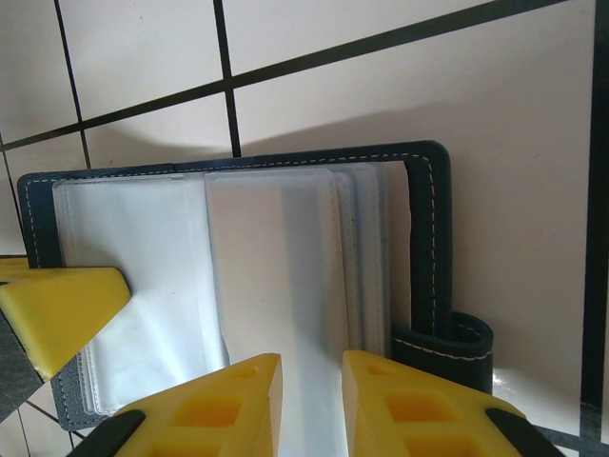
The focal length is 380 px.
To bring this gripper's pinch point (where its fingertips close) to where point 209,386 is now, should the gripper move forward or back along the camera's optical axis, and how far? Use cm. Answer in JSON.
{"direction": "back", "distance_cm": 2.1}

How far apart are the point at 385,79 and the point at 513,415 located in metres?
0.079

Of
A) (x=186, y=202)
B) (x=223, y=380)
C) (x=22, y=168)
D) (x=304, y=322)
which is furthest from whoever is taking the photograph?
(x=22, y=168)

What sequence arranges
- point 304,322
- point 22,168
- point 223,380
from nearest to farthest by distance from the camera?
point 223,380 < point 304,322 < point 22,168

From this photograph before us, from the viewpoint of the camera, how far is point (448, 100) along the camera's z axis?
0.089 m

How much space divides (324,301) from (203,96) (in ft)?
0.277

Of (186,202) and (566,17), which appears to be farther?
(186,202)

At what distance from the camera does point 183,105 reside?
139 millimetres

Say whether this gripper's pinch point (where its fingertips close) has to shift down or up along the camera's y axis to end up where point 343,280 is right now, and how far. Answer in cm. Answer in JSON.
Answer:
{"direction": "up", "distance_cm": 2.2}

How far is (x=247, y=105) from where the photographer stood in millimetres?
123

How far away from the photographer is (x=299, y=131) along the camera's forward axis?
0.374 feet

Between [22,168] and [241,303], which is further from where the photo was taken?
[22,168]

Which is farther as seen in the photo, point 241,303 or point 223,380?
point 241,303

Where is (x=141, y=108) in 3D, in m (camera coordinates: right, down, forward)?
(-0.067, -0.051, 0.153)

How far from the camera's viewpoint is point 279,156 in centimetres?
11.5

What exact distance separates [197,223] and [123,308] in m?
0.055

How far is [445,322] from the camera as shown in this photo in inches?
3.64

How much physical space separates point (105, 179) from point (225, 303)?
63mm

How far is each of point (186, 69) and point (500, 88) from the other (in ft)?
0.340

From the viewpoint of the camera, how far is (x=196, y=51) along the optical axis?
130 millimetres

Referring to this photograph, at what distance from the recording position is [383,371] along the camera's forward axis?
78 millimetres

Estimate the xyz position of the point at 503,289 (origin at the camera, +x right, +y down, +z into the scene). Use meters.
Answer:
(0.049, 0.014, 0.091)

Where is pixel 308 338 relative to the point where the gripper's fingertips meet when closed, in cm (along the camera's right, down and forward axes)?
(-0.1, -0.4, 1.3)

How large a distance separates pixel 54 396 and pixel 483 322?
0.162 m

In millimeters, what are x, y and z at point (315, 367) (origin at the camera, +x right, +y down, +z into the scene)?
(3, 39, 107)

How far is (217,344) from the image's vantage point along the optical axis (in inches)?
5.28

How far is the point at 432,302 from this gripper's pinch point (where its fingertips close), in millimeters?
34
